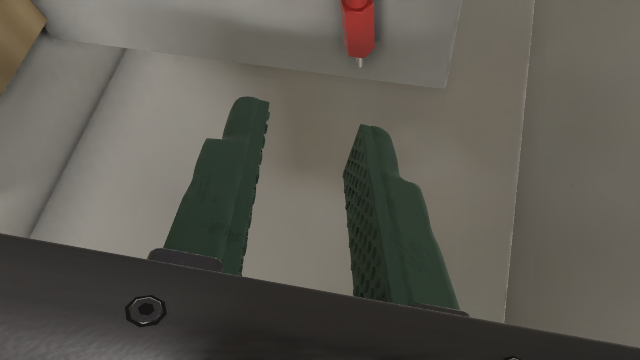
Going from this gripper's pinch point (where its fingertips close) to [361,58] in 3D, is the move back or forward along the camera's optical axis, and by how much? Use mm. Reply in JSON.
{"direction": "forward", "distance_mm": 82}

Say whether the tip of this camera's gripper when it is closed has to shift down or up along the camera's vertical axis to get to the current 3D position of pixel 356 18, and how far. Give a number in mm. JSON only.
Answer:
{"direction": "up", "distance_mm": 56}

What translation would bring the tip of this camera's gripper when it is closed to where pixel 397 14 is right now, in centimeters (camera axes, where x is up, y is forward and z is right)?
(6.1, 6.0, 3.9)

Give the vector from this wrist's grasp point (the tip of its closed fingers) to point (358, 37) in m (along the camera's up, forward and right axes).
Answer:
(0.051, 0.061, 0.021)

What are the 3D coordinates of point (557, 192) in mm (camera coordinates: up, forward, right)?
(-11, 412, 207)

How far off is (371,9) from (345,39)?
0.073ft

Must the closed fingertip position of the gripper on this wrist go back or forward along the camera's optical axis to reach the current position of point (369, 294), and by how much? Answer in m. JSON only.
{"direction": "back", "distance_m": 0.052}

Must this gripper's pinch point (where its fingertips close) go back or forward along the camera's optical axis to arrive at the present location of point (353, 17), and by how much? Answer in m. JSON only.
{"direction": "forward", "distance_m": 0.051}

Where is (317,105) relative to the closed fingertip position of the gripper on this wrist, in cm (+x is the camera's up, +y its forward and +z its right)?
(3.9, 18.0, 0.2)

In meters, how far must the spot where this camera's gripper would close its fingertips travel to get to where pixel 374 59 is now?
0.11

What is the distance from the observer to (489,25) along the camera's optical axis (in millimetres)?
343

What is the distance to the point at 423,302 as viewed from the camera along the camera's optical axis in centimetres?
8.9

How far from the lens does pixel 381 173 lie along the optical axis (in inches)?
4.95

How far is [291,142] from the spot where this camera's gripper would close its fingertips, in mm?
171

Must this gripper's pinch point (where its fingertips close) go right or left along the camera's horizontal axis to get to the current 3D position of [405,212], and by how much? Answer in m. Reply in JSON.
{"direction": "right", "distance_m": 0.024}

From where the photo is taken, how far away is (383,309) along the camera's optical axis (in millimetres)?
68

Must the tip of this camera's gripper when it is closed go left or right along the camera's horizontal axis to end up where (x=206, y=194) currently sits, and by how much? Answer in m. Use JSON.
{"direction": "left", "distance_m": 0.020}

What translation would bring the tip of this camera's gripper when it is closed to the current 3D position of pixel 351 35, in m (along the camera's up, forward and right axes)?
(0.052, 0.061, 0.018)

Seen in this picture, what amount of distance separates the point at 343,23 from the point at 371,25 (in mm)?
13

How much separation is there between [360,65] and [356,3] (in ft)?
0.14
